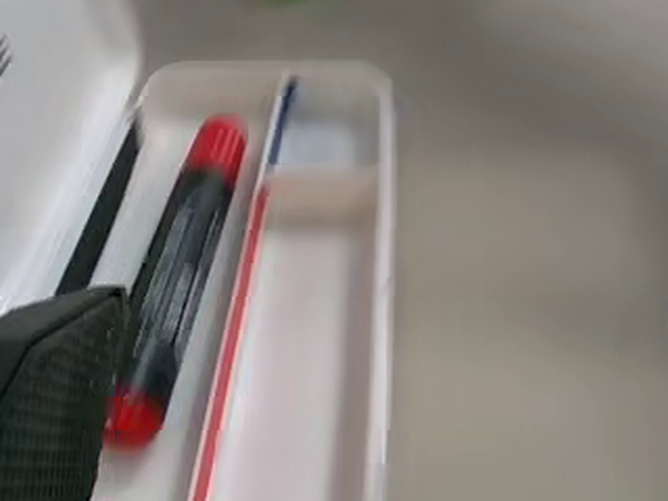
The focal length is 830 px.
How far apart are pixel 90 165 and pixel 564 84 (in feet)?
0.498

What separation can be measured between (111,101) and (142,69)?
44 mm

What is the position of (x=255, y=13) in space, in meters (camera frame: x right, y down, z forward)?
(-0.029, -0.088, 0.310)

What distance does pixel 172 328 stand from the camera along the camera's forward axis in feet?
0.587

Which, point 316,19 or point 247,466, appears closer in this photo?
point 247,466

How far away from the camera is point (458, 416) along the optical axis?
177mm

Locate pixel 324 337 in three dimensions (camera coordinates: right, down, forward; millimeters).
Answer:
(-2, 20, 192)

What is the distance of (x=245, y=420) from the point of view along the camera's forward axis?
0.176 m

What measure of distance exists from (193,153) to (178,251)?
0.134 ft

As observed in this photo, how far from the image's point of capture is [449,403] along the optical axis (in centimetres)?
17.9

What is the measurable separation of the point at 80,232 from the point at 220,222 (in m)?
0.034

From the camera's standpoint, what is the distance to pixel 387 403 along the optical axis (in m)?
0.174

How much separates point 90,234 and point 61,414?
132 millimetres

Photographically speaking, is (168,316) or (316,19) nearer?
(168,316)

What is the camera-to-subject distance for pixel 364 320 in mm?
195

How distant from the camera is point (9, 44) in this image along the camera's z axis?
0.642ft

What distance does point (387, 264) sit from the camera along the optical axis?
19.4 centimetres

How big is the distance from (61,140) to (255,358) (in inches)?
3.14

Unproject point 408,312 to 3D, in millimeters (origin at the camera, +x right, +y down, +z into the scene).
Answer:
(18, 15, 200)

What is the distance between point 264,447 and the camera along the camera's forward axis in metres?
0.171
